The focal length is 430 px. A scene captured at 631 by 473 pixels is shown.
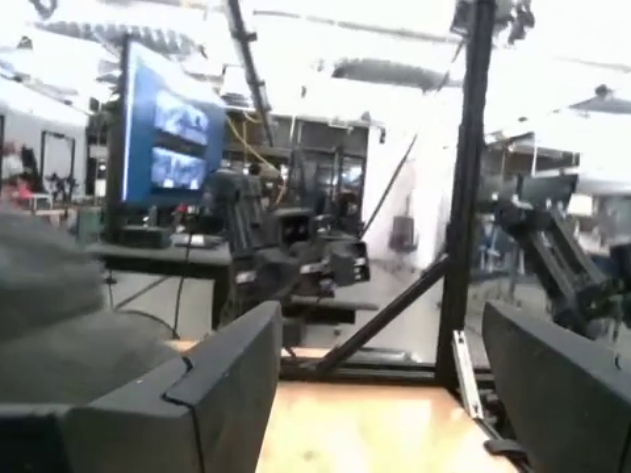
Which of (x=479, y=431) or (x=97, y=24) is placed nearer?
(x=479, y=431)

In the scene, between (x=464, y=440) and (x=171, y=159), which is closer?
(x=464, y=440)

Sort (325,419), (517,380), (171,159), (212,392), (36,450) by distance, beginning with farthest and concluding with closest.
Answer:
1. (171,159)
2. (325,419)
3. (517,380)
4. (212,392)
5. (36,450)

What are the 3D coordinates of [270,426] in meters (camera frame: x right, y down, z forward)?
(-0.061, 0.257, 0.576)

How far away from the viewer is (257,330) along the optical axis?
0.087m

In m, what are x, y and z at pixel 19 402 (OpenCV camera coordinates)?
(-0.139, 0.078, 0.206)

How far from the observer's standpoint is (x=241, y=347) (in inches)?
3.10

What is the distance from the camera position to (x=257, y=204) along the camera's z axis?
2.437 ft

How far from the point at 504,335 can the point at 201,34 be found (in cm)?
476.4

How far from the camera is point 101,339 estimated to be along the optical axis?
0.808 ft

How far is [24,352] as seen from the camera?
21.6 cm

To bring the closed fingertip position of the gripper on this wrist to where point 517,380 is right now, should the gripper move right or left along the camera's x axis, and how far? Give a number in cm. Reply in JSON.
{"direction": "right", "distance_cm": 2.5}

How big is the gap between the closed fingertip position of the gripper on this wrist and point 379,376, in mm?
686

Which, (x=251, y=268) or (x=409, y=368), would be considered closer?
(x=251, y=268)

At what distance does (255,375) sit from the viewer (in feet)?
0.274

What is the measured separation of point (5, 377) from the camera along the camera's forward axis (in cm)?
20.8

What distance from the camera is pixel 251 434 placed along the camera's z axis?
0.273 ft

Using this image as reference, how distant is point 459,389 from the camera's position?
2.372 ft

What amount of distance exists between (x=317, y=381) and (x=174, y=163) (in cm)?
89.9

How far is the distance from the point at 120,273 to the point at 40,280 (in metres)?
1.002

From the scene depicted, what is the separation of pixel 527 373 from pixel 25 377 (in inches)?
8.94

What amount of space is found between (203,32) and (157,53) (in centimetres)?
346.7

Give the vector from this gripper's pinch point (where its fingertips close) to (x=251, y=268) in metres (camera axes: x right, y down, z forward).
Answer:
(-0.094, 0.019, 0.419)

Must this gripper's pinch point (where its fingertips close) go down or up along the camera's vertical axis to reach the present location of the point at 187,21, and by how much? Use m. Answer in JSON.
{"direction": "up", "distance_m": 2.076}

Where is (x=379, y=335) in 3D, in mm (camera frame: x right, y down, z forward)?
(124, 192, 816)

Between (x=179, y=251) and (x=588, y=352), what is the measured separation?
3.889 ft

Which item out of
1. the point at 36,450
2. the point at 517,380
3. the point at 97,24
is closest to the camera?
the point at 36,450
